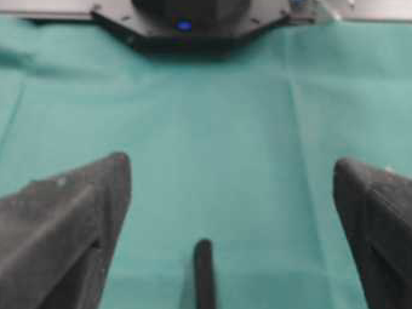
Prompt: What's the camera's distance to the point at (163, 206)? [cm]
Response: Approx. 53.3 centimetres.

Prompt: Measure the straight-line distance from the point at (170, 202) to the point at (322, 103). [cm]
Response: Approx. 18.7 centimetres.

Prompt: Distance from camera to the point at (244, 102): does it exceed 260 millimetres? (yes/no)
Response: Yes.

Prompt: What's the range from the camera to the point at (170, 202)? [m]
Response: Approx. 0.539 metres.

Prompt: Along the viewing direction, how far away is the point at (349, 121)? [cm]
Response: Approx. 63.2 centimetres.

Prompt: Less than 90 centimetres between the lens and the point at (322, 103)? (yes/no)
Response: Yes.

